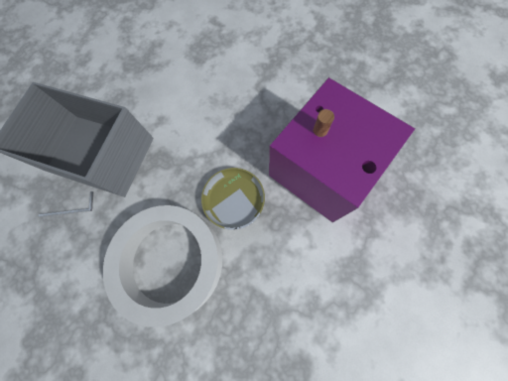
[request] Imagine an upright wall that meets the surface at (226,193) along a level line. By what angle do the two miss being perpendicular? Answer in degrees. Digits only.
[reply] 0
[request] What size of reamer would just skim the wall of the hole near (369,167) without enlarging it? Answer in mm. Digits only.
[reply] 11
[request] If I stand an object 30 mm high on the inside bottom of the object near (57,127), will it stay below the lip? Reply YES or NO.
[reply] YES
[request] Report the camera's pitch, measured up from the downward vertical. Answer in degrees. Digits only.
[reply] 16
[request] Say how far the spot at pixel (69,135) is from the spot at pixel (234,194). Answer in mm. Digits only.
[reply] 212
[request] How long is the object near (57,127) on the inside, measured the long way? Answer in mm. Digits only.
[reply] 100
